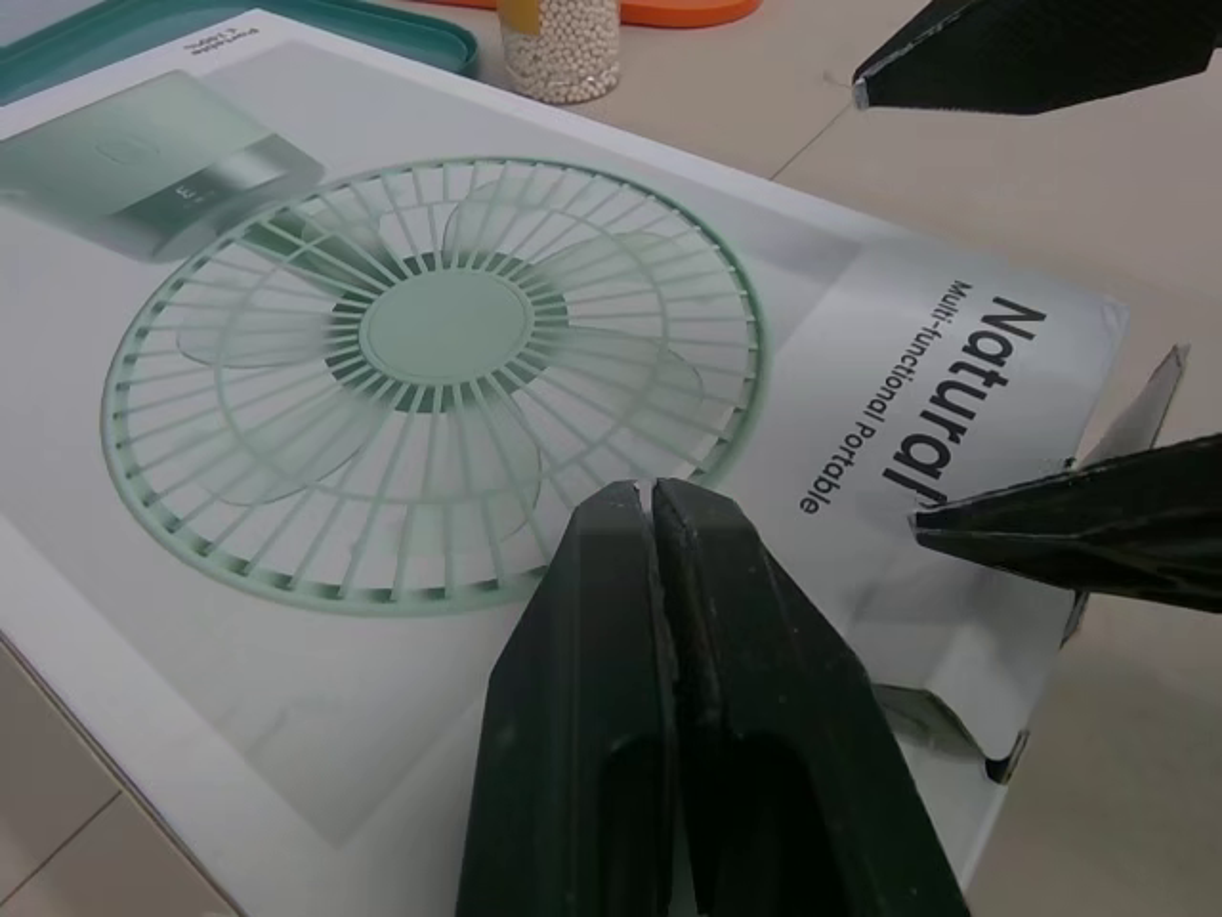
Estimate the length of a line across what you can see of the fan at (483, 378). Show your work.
Actual size ≈ 10.6 cm
Edges: (106, 449), (761, 326)
Apparent size = √((761 − 106)² + (449 − 326)²) = 666 px
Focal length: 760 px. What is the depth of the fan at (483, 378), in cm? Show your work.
Depth = focal length × actual size / apparent size = 760 × 10.6 / 666 = 12.1 cm
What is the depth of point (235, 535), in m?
0.103
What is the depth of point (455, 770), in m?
0.082
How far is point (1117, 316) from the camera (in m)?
0.130
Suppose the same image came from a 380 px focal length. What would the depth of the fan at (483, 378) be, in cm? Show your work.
Depth = focal length × actual size / apparent size = 380 × 10.6 / 666 = 6.0 cm
